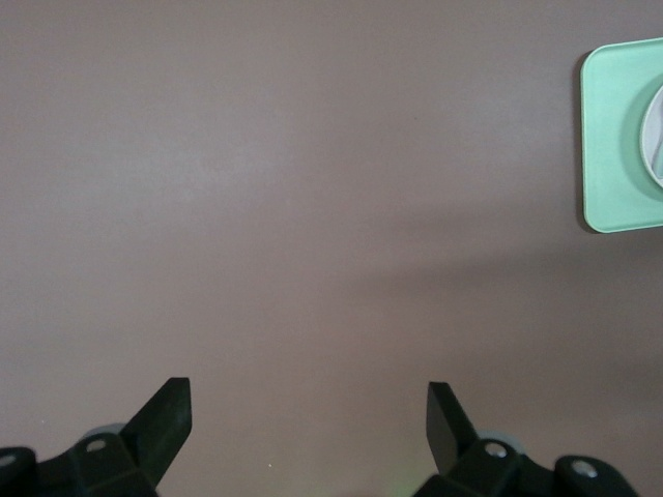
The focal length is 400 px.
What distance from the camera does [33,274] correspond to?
0.603 m

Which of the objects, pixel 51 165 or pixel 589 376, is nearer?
pixel 51 165

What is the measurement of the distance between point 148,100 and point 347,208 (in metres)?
0.323

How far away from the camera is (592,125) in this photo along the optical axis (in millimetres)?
586

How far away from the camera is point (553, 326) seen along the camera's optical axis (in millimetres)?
633

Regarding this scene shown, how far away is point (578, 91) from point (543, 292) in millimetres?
302

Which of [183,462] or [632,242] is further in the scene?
[183,462]

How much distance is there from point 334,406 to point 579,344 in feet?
1.334

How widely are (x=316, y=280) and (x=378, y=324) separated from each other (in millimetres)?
120

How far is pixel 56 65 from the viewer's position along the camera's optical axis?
0.557 metres

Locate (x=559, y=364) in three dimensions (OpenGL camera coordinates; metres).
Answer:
(0.363, -0.181, -0.643)

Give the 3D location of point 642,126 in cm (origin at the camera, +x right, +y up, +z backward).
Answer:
(45.2, 18.5, -58.5)

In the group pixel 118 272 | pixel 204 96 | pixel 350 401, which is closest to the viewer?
pixel 204 96

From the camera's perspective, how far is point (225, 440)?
25.71 inches

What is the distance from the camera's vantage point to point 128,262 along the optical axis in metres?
0.603

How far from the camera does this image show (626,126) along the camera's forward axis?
58.6cm

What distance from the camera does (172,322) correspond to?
0.620m

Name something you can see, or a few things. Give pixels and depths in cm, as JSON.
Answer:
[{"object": "tray", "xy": [616, 145], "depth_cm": 59.1}]
